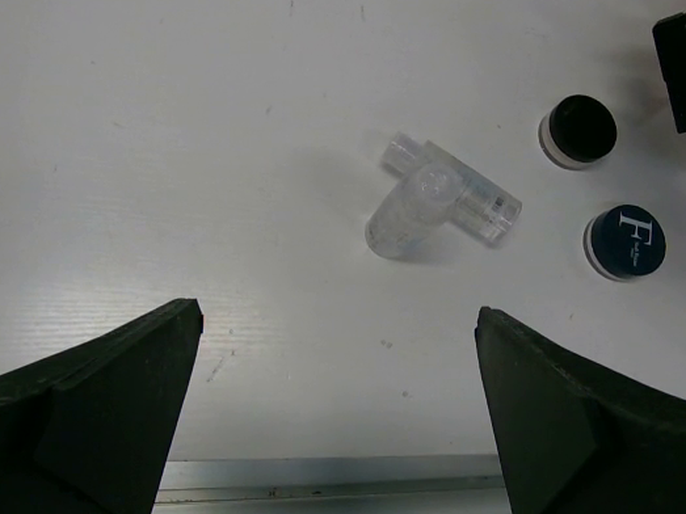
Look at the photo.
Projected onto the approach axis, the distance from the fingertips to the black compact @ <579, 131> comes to 28.8 cm.
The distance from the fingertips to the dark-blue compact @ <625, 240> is 36.8 cm.
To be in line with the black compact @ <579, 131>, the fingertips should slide 19.8 cm to the right.
